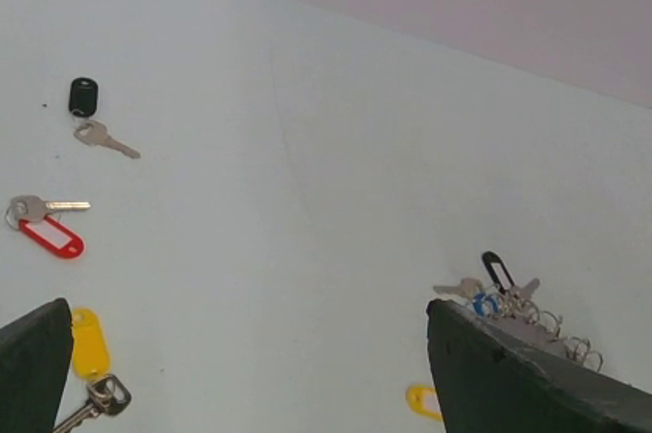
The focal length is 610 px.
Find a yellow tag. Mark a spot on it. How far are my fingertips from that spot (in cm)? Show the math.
Where the fingertips would meet: pixel (245, 315), depth ≈ 14.9 cm
Yellow tag: pixel (89, 354), depth ≈ 37.8 cm
Forward = object depth - fingertip depth = 37.8 - 14.9 = 22.9 cm
Right of the fingertips ≈ -10.0 cm
Down from the fingertips ≈ 5.2 cm
Straight-line distance = sqrt(forward^2 + right^2 + down^2) = sqrt(22.9^2 + (-10.0)^2 + 5.2^2) = 25.5 cm
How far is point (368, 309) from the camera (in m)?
0.483
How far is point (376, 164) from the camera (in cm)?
59.4
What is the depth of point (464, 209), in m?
0.601
